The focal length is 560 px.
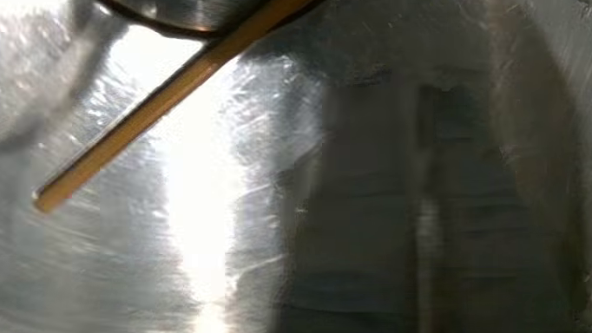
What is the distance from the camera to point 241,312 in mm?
261

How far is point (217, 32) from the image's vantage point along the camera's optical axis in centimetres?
21.0

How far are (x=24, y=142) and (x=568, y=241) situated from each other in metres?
0.243

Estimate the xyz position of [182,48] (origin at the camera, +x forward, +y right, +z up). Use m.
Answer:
(0.211, -0.042, 0.044)

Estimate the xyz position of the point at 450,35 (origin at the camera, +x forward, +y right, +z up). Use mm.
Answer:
(218, 62, 53)

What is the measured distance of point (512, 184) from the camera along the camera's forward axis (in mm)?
248

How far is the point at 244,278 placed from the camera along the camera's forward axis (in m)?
0.254

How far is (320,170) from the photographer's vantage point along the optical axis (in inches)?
9.30

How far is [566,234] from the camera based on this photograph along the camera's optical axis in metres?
0.262

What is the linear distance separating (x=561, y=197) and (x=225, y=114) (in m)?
0.159

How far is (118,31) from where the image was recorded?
0.679 feet

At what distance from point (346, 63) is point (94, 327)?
0.159 meters

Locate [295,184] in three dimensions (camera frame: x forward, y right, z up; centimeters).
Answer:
(23.8, 0.0, -0.7)

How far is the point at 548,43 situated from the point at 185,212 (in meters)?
0.167

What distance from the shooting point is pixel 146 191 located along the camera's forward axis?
0.234 meters

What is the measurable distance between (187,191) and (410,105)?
98 mm

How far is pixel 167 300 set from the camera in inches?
10.07

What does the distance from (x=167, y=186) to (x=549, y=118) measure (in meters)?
0.166
